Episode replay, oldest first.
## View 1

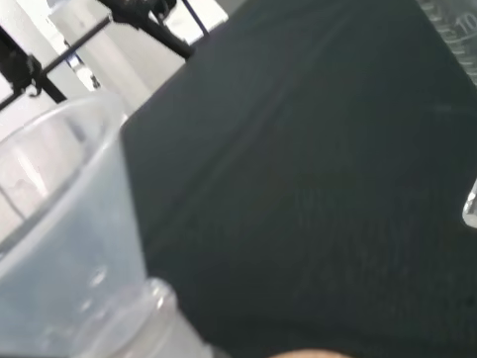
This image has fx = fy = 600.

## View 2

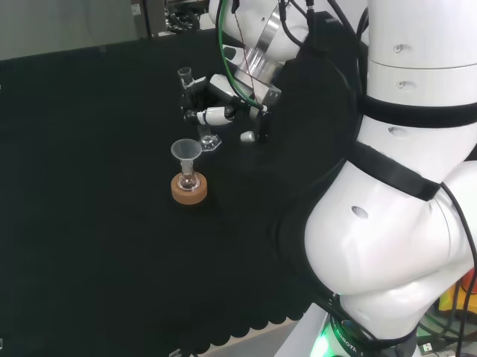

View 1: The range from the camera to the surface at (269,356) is 24.6 centimeters.
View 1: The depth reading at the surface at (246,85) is 52.1 centimeters.
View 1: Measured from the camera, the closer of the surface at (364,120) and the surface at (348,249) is the surface at (348,249).
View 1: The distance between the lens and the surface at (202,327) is 28.6 centimeters.
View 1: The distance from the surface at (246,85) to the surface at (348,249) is 27.9 centimeters.
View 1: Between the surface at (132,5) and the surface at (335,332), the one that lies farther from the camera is the surface at (132,5).
